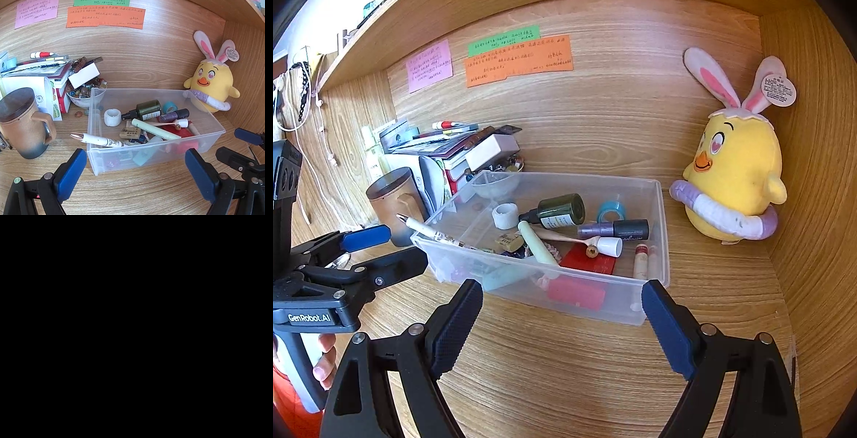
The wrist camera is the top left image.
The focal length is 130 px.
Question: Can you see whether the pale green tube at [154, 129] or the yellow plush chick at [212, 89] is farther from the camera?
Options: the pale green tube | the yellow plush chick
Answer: the yellow plush chick

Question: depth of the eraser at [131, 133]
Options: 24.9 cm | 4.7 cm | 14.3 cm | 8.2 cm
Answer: 24.9 cm

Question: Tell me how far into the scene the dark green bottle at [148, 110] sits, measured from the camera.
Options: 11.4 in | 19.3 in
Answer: 11.4 in

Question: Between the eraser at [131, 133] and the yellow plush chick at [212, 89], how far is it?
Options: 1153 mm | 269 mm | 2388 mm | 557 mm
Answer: 269 mm

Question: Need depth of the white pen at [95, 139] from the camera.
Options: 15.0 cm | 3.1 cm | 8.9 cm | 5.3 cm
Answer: 15.0 cm

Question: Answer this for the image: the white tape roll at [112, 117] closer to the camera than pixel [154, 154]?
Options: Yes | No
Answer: No

